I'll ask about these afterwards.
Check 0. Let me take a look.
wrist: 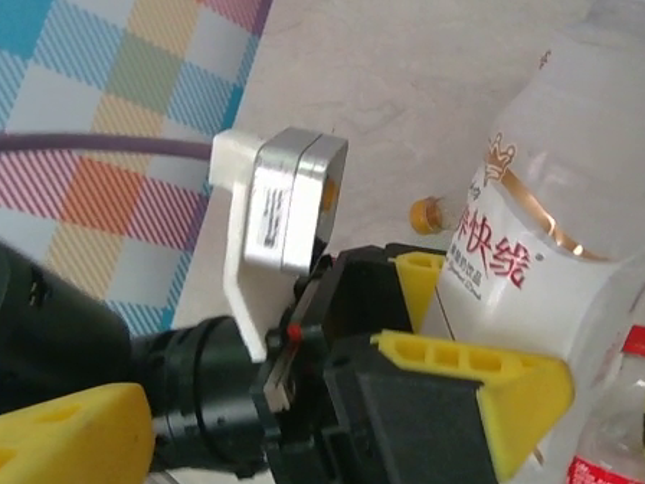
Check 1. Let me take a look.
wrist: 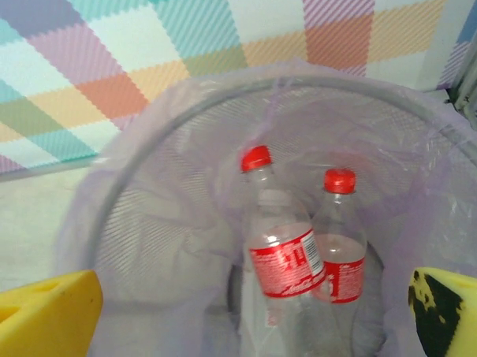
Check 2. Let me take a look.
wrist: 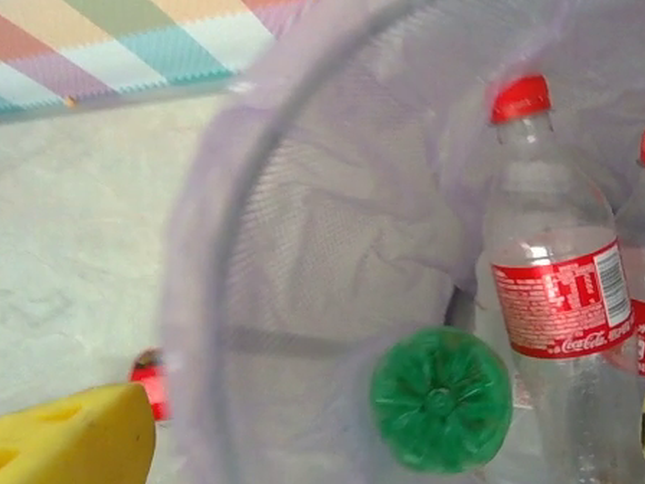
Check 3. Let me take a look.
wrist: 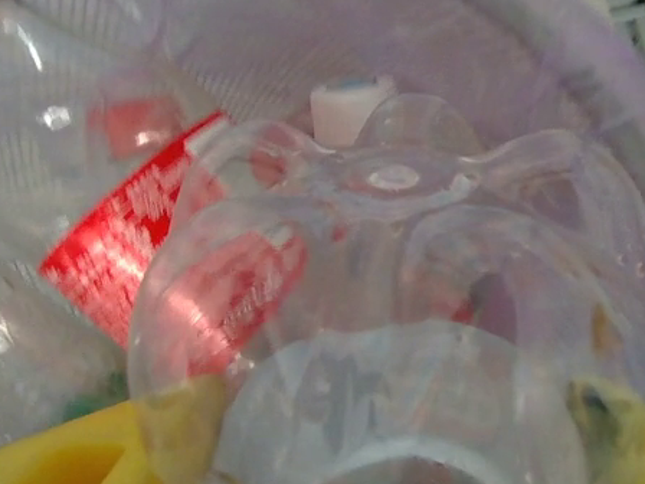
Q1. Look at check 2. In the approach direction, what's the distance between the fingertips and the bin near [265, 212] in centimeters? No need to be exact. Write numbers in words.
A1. thirteen centimetres

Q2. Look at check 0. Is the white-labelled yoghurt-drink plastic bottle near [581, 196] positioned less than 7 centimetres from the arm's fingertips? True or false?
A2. false

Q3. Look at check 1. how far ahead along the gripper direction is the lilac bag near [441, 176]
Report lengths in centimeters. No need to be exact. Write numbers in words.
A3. eleven centimetres

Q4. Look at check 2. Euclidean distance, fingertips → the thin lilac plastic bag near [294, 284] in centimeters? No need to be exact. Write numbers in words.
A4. sixteen centimetres

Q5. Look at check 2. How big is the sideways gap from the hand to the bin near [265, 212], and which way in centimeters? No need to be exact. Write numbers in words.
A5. left by five centimetres

